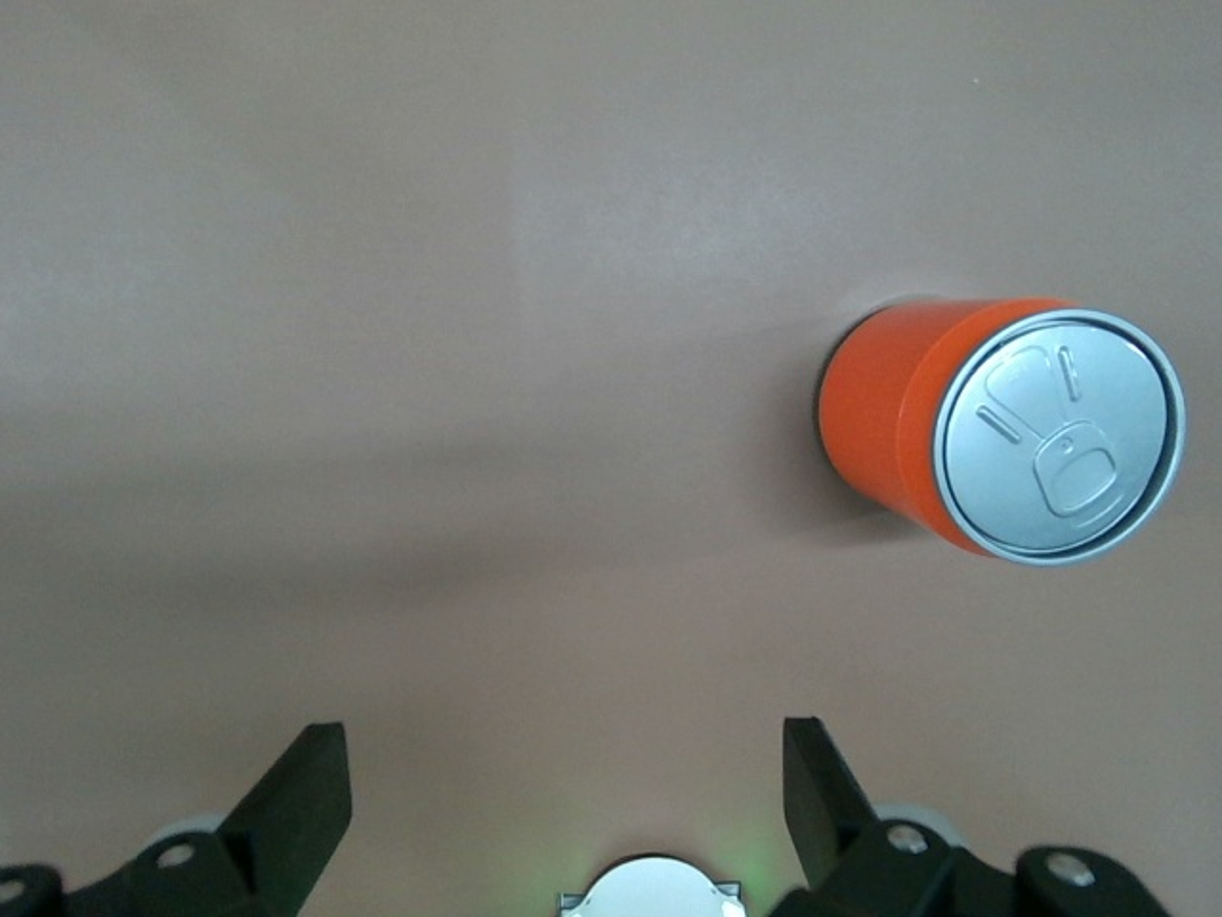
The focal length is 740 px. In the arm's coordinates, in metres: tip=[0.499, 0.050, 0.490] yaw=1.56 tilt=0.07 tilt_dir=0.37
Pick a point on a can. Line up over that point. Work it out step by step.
Can: pixel (1020, 425)
Spot straight below the gripper: (583, 429)
Gap right in the picture ≈ 0.277 m
Gap up in the picture ≈ 0.025 m
Picture right, in the arm's axes = (cos(yaw), sin(yaw)) = (cos(1.56), sin(1.56)) = (0.011, 1.000)
Picture up, in the arm's axes = (-sin(yaw), cos(yaw)) = (-1.000, 0.011)
Move = gap right × picture right + gap up × picture up = 0.277 × (0.011, 1.000) + 0.025 × (-1.000, 0.011) = (-0.022, 0.277) m
Goal = tip + move = (0.499, 0.050) + (-0.022, 0.277) = (0.477, 0.327) m
Length of the move = √((-0.022)² + 0.277²) = 0.278 m
Lined up already (within 0.02 m)? 0.278 ≥ 0.02, so no
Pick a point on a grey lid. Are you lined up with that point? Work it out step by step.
Grey lid: pixel (1058, 440)
Spot straight below the gripper: (583, 429)
Gap right in the picture ≈ 0.302 m
Gap up in the picture ≈ 0.014 m
Picture right, in the arm's axes = (cos(yaw), sin(yaw)) = (cos(1.56), sin(1.56)) = (0.011, 1.000)
Picture up, in the arm's axes = (-sin(yaw), cos(yaw)) = (-1.000, 0.011)
Move = gap right × picture right + gap up × picture up = 0.302 × (0.011, 1.000) + 0.014 × (-1.000, 0.011) = (-0.011, 0.302) m
Goal = tip + move = (0.499, 0.050) + (-0.011, 0.302) = (0.488, 0.352) m
Length of the move = √((-0.011)² + 0.302²) = 0.302 m
Lined up (within 0.02 m)? 0.302 ≥ 0.02, so no
